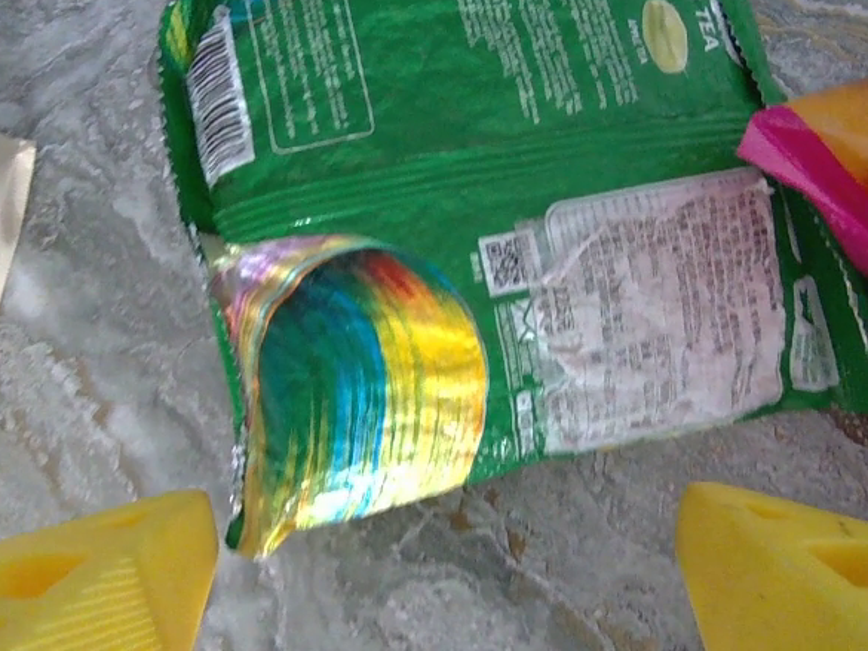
Operator: What about the green packet, within 0.03 metres of the jaw tips? Reply YES or NO.
Robot: NO
